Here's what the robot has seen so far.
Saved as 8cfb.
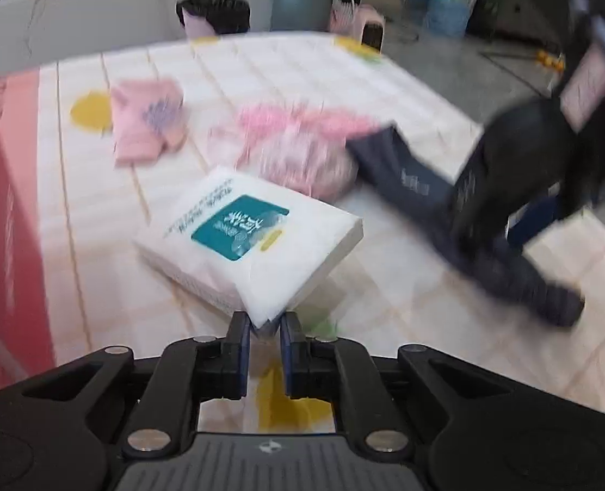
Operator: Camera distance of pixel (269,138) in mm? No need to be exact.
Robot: approx. 282mm
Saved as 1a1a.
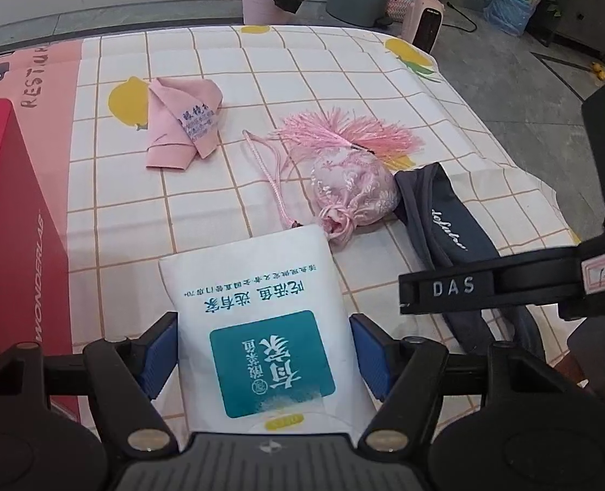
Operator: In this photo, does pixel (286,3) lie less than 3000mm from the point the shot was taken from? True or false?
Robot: true
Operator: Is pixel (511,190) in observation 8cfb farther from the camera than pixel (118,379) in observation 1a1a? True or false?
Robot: true
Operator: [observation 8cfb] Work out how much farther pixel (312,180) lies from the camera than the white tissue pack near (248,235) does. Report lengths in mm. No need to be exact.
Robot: approx. 91mm
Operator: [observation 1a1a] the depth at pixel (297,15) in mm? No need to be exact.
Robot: approx. 1379mm
